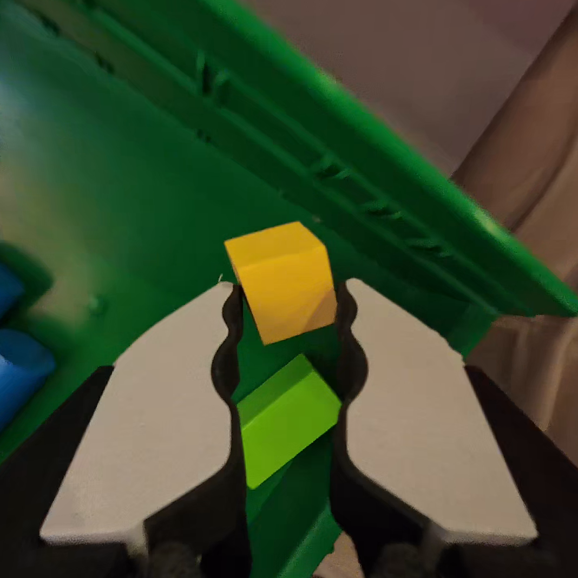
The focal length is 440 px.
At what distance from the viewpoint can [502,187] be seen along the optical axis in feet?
0.882

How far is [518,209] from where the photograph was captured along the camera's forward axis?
27.0 cm

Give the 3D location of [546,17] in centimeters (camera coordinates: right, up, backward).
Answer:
(12.8, 13.2, -22.6)

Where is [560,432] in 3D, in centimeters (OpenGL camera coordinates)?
(16.7, -8.9, -26.0)

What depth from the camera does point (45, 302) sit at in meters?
0.204

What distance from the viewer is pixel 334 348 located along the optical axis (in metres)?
0.234

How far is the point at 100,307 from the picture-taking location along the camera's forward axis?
20.8 centimetres

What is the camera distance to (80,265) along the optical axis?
0.669 ft

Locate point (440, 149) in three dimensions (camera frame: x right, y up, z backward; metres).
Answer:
(0.077, 0.069, -0.228)

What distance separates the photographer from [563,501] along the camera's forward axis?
0.208ft

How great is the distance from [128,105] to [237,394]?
14.5 centimetres

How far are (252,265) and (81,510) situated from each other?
69 millimetres

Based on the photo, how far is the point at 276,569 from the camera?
0.199m

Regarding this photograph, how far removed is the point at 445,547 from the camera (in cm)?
5.8
